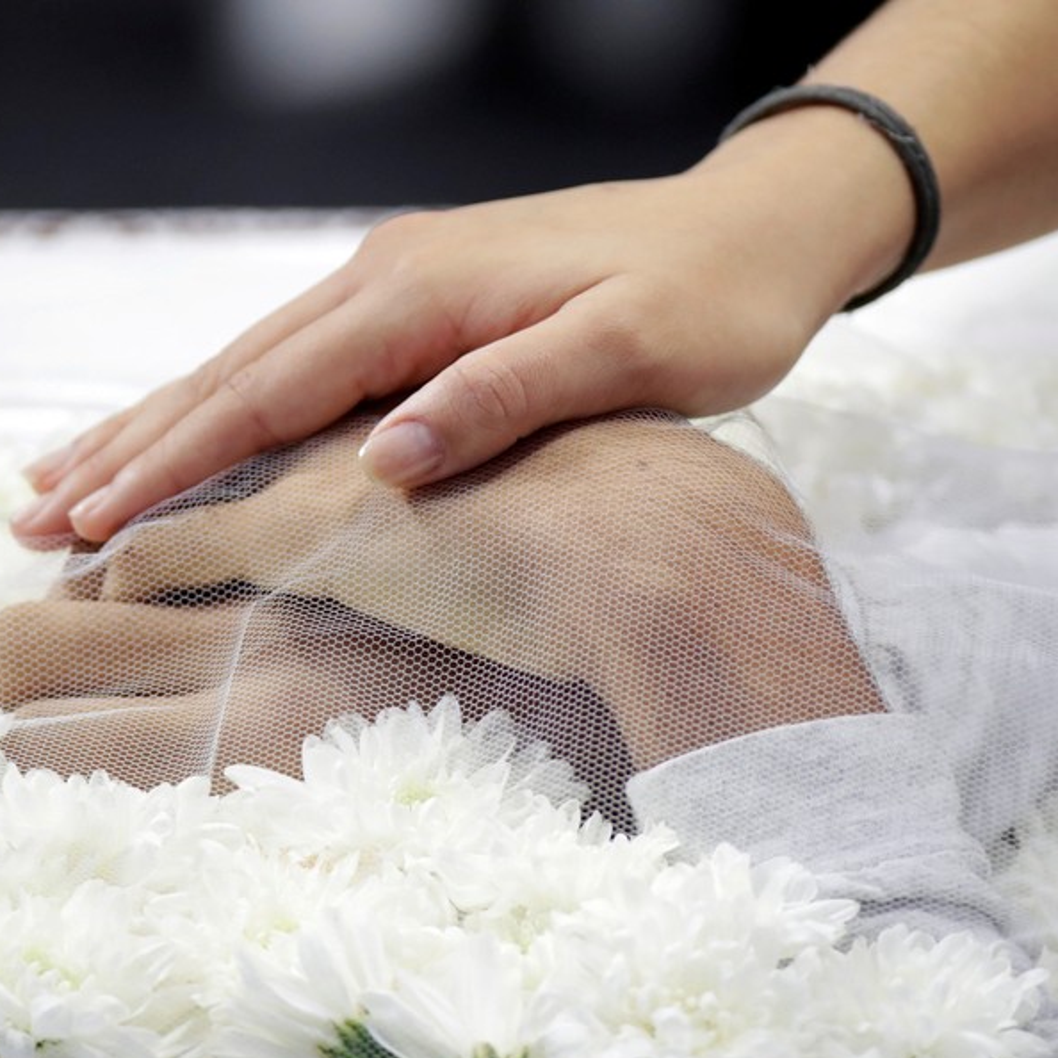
Distance of the black beaded bracelet from the lens, in centimeters?
58.3cm
